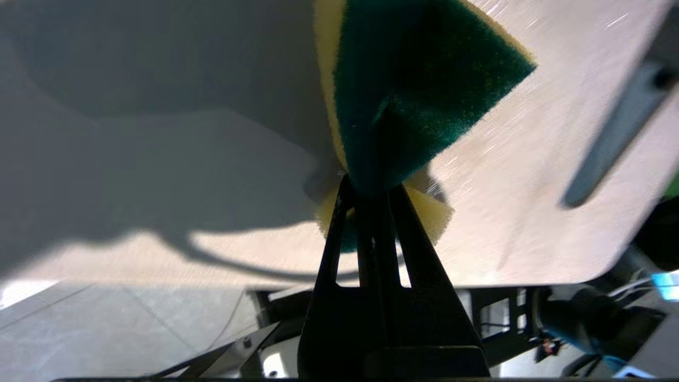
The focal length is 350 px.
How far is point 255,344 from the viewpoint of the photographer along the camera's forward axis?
36.9 cm

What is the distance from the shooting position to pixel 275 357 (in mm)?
350

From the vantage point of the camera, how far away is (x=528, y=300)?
499 mm
